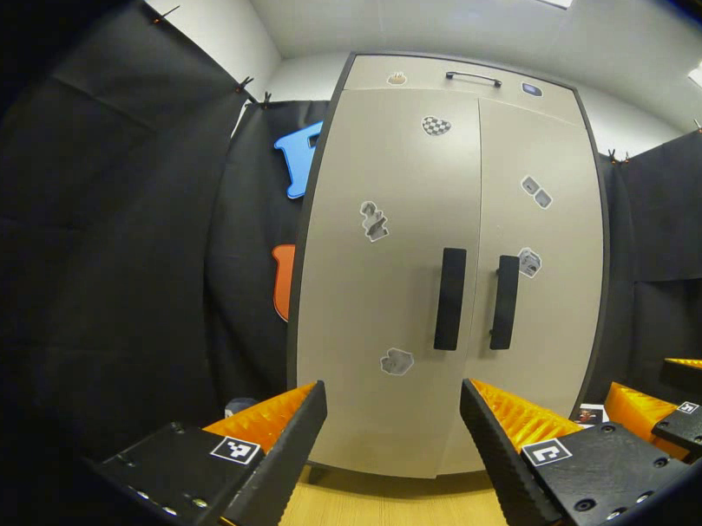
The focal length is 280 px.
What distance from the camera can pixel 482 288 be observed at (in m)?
0.310

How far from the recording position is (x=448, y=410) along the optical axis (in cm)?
30.8

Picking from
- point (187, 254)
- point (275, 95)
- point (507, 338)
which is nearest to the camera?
point (507, 338)

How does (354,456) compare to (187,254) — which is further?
(187,254)

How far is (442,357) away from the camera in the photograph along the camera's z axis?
314 mm

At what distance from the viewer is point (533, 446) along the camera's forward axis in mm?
57

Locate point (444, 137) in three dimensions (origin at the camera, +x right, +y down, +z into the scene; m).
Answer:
(0.122, -0.200, 0.332)

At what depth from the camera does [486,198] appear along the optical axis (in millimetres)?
317

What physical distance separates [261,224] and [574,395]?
96.2 cm

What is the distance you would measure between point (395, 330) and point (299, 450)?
0.250 meters

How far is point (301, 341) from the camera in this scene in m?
0.368

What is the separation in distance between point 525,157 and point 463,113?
0.388 ft

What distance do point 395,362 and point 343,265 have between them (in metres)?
0.155

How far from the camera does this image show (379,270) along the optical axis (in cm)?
33.8

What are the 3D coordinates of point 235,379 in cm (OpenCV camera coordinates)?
(-41.8, 44.4, 82.7)

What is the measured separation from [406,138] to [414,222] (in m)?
0.142

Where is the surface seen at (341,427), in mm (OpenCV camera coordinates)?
(-27, 272, 342)

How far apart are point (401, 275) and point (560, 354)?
273 millimetres

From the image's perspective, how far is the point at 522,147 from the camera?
0.319 meters

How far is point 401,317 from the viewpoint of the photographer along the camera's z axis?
1.074 feet

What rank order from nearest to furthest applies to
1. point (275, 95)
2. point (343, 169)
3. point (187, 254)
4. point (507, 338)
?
point (507, 338)
point (343, 169)
point (187, 254)
point (275, 95)

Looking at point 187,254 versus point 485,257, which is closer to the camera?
point 485,257
